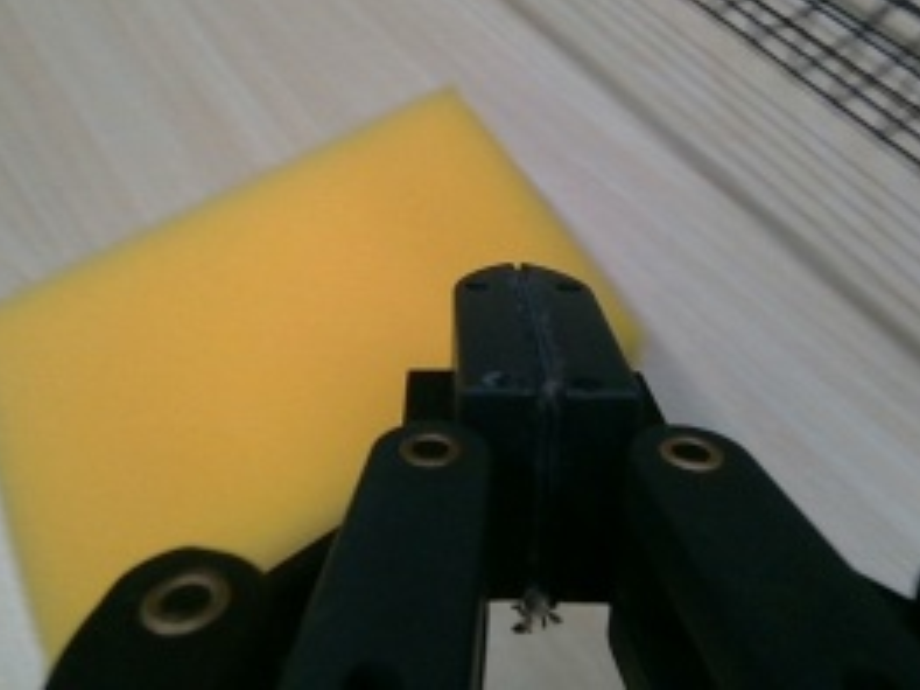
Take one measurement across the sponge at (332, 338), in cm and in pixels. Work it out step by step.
Physical size ≈ 13.2 cm
Endpoints: (4, 496), (563, 228)
Size in the image = √((563 − 4)² + (496 − 228)²) = 620 px
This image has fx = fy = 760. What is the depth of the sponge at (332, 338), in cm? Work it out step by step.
Distance from the camera = focal length × physical size ÷ size in the image = 760 × 13.2 ÷ 620 = 16.2 cm
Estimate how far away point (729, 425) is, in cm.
15.0
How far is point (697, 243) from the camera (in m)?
0.170
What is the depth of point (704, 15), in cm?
20.2
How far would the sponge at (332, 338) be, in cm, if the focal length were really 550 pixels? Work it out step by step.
Distance from the camera = focal length × physical size ÷ size in the image = 550 × 13.2 ÷ 620 = 11.7 cm
